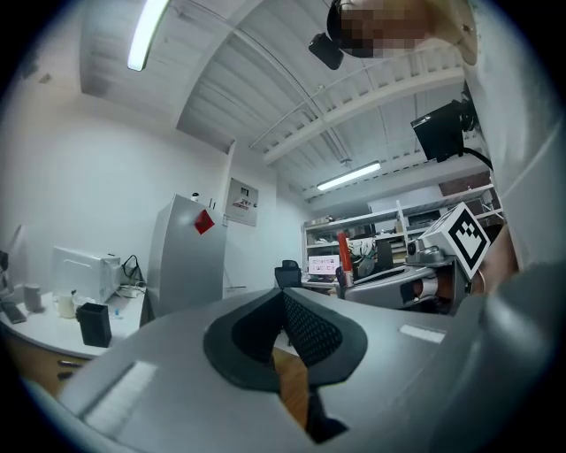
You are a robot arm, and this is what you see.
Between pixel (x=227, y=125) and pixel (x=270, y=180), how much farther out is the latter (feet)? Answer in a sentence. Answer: The front-to-back separation from pixel (x=227, y=125) back to pixel (x=270, y=180) is 2.2 ft.
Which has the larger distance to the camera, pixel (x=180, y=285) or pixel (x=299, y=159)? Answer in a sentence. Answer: Comparing pixel (x=299, y=159) and pixel (x=180, y=285), the more distant object is pixel (x=299, y=159).
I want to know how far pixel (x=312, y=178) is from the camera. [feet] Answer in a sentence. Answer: The distance from the camera to pixel (x=312, y=178) is 9.6 ft.
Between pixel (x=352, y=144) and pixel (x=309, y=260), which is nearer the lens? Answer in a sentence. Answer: Of pixel (x=352, y=144) and pixel (x=309, y=260), the one nearer the lens is pixel (x=352, y=144).
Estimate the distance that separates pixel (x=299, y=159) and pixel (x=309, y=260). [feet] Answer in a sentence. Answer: A straight line from pixel (x=299, y=159) to pixel (x=309, y=260) would be 6.5 ft long.
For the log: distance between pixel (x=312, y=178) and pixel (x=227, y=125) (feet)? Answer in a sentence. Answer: The Euclidean distance from pixel (x=312, y=178) to pixel (x=227, y=125) measures 6.7 ft.
